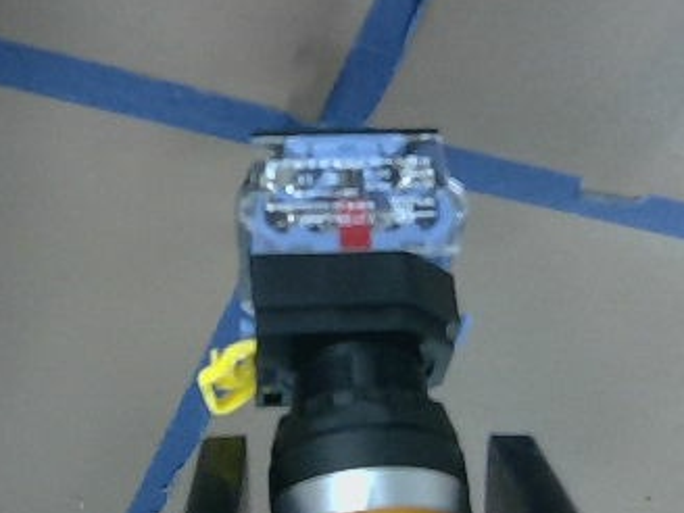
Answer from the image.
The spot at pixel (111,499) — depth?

Roughly 28.1 cm from the viewpoint.

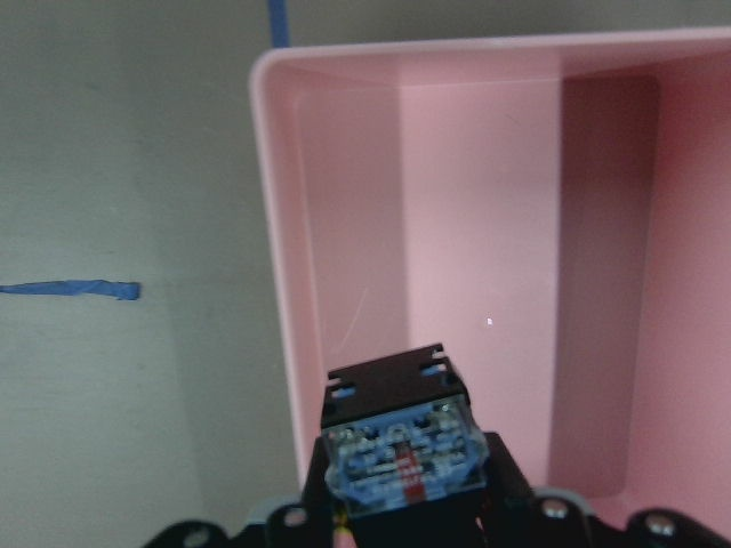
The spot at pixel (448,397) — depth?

Roughly 12.2 cm from the viewpoint.

